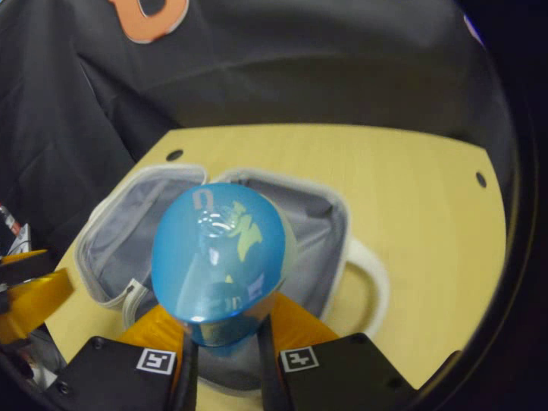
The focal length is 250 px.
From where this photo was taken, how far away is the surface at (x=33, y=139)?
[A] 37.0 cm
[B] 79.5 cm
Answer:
A
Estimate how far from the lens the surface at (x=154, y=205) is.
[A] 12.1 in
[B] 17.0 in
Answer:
B
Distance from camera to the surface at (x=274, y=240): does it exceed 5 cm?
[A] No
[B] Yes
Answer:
B
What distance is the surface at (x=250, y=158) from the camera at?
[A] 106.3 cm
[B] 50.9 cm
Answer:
B
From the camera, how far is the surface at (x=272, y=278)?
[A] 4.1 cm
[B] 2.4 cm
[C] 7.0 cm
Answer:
C
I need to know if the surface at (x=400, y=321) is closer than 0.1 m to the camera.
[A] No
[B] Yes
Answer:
A
